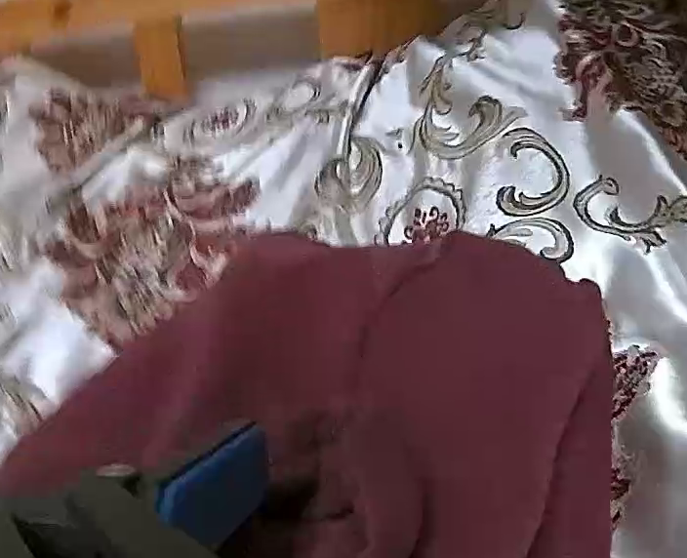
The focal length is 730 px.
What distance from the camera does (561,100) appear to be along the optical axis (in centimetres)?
43.1

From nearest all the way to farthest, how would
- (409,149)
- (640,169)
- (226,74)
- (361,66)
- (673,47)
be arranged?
1. (640,169)
2. (673,47)
3. (409,149)
4. (361,66)
5. (226,74)

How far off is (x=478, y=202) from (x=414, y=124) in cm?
11.6

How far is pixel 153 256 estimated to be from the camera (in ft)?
1.535

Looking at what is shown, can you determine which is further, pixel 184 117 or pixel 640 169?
pixel 184 117

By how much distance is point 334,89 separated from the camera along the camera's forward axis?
596 millimetres

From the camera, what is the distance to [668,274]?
0.978 feet

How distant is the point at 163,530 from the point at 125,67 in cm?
72.0

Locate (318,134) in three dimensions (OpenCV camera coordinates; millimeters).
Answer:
(-19, -102, 510)

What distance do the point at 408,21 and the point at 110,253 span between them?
1.171 feet

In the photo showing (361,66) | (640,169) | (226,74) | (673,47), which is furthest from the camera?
(226,74)

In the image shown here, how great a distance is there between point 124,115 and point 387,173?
328mm

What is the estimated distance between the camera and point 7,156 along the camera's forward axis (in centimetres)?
64.4

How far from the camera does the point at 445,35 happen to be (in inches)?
22.93

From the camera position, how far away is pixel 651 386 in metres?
0.218

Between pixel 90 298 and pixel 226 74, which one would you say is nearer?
pixel 90 298

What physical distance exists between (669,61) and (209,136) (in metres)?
0.378

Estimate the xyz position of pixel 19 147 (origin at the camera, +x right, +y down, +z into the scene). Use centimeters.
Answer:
(-32.3, -12.2, 65.2)

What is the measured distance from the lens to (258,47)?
2.301ft

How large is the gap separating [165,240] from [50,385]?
0.132 m

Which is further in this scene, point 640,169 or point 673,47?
point 673,47

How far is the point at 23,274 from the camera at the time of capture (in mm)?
490

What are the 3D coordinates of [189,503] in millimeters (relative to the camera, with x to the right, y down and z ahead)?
(-22, 30, 95)
